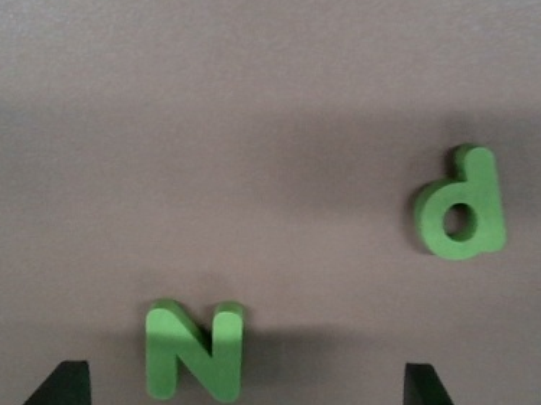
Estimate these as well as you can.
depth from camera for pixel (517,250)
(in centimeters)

17.3 centimeters.

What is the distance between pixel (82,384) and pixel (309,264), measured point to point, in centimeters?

About 7.3 centimeters, straight-line.

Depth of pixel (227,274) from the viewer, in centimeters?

About 17.6 centimeters.

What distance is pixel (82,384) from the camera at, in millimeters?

The camera is 149 millimeters from pixel (82,384).

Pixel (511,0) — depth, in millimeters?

It's about 154 millimeters away.

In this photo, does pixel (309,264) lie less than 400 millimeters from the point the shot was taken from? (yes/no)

yes

